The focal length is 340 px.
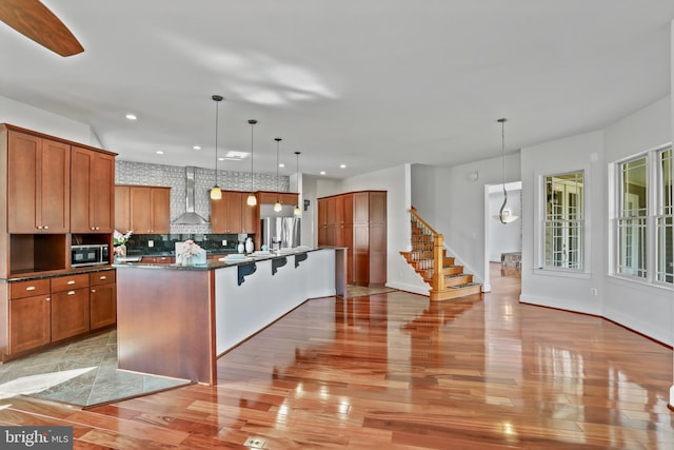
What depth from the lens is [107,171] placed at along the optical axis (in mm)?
4547

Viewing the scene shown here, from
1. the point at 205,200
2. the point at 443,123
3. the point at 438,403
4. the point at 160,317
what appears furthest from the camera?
the point at 205,200

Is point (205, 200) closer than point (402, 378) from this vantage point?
No

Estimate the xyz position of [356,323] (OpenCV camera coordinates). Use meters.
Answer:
(0.28, 1.39, 4.76)

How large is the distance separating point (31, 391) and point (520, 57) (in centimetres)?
495

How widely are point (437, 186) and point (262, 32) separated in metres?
6.47

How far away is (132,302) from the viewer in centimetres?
314

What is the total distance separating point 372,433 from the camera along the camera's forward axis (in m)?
2.17

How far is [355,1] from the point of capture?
2.18 meters

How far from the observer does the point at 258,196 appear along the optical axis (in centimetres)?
813

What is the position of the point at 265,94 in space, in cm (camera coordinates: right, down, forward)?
(-76, -140, 360)

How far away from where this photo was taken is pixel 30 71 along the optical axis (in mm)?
3062

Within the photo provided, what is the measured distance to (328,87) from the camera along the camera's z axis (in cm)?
348

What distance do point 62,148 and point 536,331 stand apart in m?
6.28

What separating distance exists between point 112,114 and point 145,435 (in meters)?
3.78

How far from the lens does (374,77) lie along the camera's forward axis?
3.25 metres

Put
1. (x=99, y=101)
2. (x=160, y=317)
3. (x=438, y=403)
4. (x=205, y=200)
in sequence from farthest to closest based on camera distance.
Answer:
(x=205, y=200)
(x=99, y=101)
(x=160, y=317)
(x=438, y=403)

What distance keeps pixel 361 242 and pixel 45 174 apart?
5.93 meters

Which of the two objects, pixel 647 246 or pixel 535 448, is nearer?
pixel 535 448

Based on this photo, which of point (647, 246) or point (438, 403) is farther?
point (647, 246)

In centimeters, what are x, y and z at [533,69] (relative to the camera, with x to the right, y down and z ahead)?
(181, -144, 310)

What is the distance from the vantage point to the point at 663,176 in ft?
13.6

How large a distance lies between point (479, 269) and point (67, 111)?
7.63m
